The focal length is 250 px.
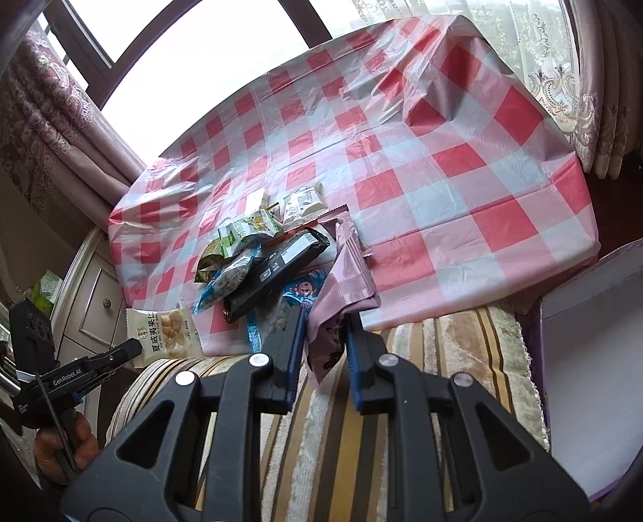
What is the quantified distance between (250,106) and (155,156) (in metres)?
0.404

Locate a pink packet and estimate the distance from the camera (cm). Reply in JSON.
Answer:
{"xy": [346, 289], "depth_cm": 10.6}

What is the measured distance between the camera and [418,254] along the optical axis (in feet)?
0.722

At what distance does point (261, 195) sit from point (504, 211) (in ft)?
1.148

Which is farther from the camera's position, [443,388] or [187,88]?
[187,88]

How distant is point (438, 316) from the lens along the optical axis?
0.594 ft

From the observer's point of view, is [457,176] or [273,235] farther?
[273,235]

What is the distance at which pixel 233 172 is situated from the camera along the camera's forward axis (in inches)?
21.64

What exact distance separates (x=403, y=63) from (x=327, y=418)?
48.4 cm

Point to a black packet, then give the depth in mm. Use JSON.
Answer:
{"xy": [277, 269], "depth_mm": 236}

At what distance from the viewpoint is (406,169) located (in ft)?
0.959

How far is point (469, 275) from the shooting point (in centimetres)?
18.2

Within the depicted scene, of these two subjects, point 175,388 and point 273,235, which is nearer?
point 175,388

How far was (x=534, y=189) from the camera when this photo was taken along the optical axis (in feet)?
0.611

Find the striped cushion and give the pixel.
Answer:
(422, 361)

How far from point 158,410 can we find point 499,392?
159 millimetres

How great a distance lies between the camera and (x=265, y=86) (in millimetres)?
520

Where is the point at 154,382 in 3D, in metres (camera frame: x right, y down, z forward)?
(-0.205, 0.159, 0.211)

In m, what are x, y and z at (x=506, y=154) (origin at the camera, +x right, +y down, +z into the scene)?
(0.217, -0.114, 0.222)

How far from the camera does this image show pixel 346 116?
432 millimetres

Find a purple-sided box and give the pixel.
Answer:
[595,361]
